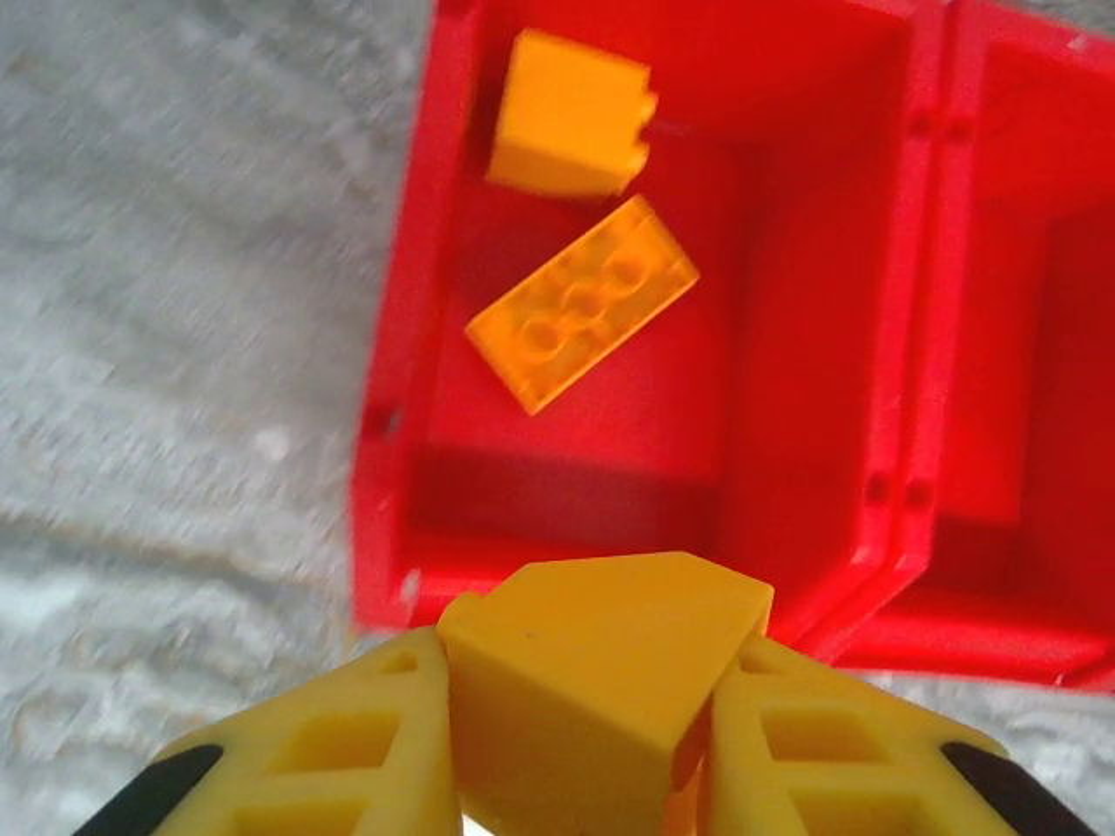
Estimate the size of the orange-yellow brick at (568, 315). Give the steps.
Real span ≈ 6.4 cm
Endpoints: (497, 371), (671, 236)
Span in pixels = √((671 − 497)² + (371 − 236)²) = 220 px
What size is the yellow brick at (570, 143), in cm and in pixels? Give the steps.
Real span ≈ 4.1 cm
Endpoints: (560, 194), (591, 49)
Span in pixels = √((591 − 560)² + (194 − 49)²) = 148 px
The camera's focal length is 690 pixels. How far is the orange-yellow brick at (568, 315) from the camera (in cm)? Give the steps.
Distance = focal length × real span ÷ span in pixels = 690 × 6.4 ÷ 220 = 20.1 cm
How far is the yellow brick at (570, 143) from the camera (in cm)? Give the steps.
Distance = focal length × real span ÷ span in pixels = 690 × 4.1 ÷ 148 = 19.1 cm
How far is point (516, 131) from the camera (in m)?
0.187
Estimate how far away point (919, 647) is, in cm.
20.0
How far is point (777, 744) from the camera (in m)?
0.069
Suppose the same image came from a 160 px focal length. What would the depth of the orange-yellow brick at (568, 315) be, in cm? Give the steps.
Distance = focal length × real span ÷ span in pixels = 160 × 6.4 ÷ 220 = 4.7 cm
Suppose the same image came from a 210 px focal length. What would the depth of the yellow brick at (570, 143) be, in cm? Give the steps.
Distance = focal length × real span ÷ span in pixels = 210 × 4.1 ÷ 148 = 5.8 cm
